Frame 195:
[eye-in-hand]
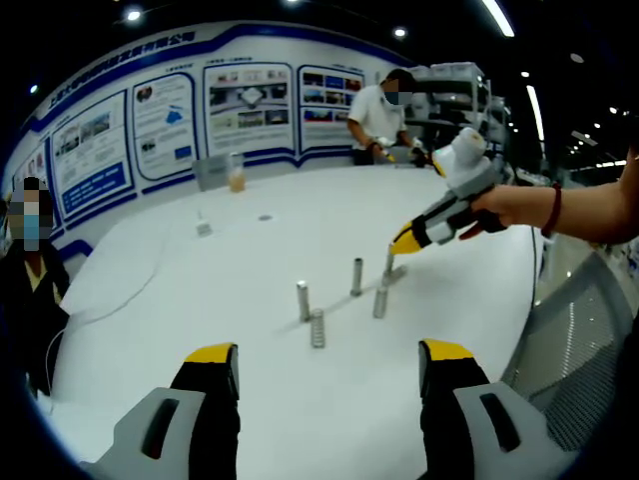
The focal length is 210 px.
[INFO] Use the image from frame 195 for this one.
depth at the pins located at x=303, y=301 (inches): 9.4
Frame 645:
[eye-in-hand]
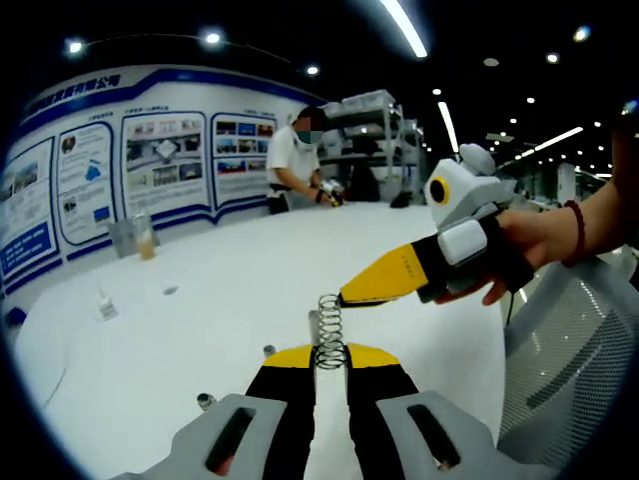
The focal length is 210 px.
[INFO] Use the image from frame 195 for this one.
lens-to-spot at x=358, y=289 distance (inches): 11.5
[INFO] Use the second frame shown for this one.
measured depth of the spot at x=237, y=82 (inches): 72.9
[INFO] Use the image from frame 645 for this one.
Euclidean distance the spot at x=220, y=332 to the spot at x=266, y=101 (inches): 114.3
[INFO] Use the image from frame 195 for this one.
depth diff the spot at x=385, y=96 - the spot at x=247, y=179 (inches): -33.5
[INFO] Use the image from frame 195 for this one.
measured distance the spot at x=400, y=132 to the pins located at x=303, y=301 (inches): 71.9
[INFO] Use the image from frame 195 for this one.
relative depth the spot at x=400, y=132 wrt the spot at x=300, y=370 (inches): 54.2
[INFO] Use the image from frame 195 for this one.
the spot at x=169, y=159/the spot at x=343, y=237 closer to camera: spot at x=343, y=237
